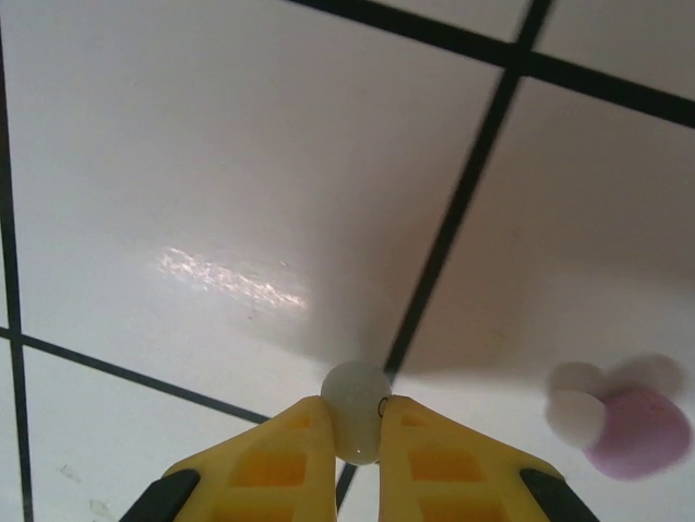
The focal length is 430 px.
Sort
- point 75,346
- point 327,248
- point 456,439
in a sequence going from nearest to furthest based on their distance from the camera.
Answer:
point 456,439, point 327,248, point 75,346

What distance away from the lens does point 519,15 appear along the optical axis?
0.236 feet

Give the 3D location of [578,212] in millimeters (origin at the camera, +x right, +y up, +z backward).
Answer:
(45, 9, -83)

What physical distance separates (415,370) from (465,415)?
1.8 centimetres

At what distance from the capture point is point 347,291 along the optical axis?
97 mm

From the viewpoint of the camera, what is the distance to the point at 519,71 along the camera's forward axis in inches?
2.96

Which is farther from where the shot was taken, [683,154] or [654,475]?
[654,475]

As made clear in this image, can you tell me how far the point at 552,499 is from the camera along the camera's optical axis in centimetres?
5.5

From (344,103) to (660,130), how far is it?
5.6 cm

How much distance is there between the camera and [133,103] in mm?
88

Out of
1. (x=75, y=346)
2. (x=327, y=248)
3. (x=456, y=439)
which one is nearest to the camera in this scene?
(x=456, y=439)

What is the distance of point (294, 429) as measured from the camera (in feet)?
0.251

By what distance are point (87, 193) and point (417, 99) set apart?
0.076 meters

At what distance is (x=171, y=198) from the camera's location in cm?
9.5

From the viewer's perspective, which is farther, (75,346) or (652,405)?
(75,346)

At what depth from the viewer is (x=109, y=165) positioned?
0.308ft

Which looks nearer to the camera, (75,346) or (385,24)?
(385,24)

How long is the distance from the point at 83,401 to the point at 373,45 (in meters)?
0.124

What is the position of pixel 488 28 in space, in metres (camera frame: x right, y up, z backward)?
(0.024, 0.040, -0.073)

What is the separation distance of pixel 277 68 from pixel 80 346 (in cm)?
9.1

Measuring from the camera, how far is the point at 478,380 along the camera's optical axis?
10.1 centimetres

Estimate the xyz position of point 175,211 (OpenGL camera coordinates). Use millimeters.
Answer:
(-38, 11, -96)

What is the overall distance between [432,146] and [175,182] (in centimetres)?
5.5
